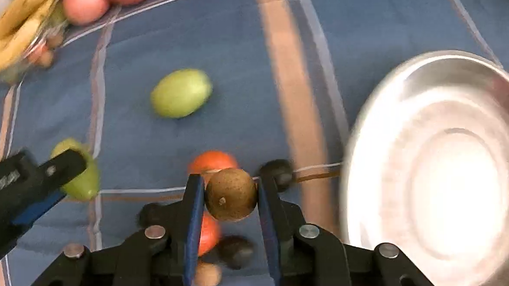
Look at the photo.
Query: To end up at the steel bowl seen at (449, 164), should the small brown round fruit seen at (230, 194) be nudged left or right?
Result: right
Query: Is the width of the green fruit seen at (181, 92) larger than 3 cm?
Result: yes
Query: to bring the small brown round fruit seen at (230, 194) to the green fruit seen at (181, 92), closer to camera or farther from camera?
Result: farther
Query: For the green fruit seen at (181, 92), the stationary target, which direction must the steel bowl seen at (449, 164) be moved horizontally in the image?
Result: left
Query: In the image, to move the small brown round fruit seen at (230, 194) to the green fruit seen at (181, 92), is the direction down or up?
Result: up
